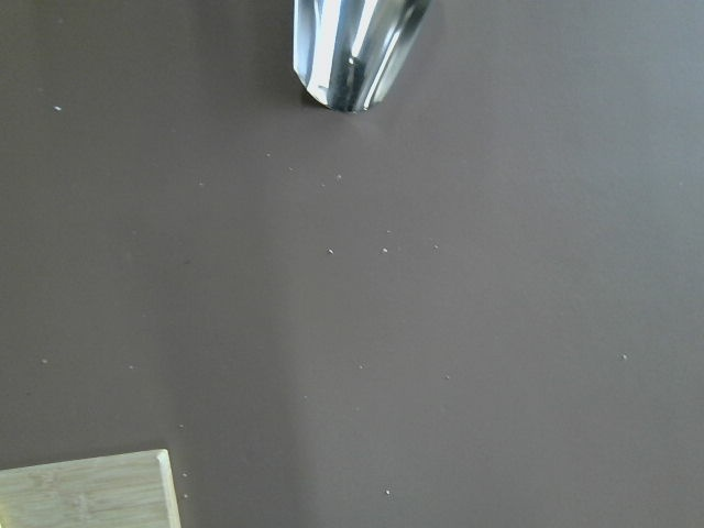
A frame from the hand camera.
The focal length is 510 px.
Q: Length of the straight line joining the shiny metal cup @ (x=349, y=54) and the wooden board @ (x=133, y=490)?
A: Roughly 34.3 cm.
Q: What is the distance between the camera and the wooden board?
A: Roughly 36.4 cm.
